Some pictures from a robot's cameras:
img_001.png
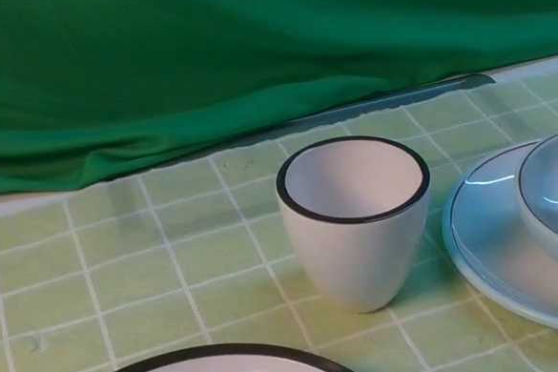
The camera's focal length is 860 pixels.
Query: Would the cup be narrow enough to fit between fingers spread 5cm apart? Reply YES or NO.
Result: NO.
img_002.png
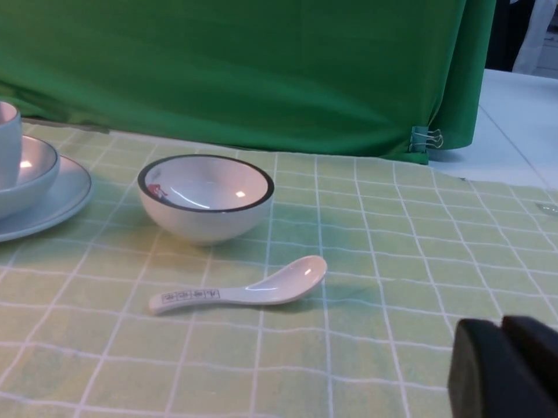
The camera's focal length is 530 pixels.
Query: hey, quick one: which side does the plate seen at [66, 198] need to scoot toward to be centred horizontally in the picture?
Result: Right.
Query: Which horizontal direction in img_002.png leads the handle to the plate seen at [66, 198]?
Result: Left.
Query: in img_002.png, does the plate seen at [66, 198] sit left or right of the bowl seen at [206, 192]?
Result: Left.
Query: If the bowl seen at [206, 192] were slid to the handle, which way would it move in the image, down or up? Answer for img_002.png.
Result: Down.
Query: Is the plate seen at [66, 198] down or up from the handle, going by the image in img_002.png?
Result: Up.
